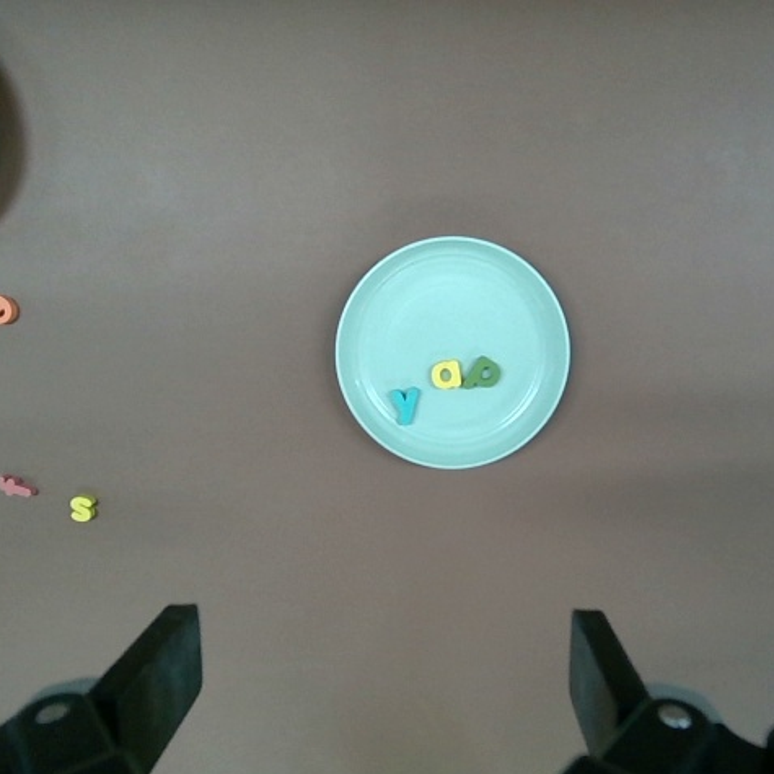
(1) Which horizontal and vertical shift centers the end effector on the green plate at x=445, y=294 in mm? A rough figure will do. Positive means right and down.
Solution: (26, -101)
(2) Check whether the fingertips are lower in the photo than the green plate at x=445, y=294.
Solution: yes
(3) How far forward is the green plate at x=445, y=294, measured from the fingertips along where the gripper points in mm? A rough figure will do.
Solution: 396
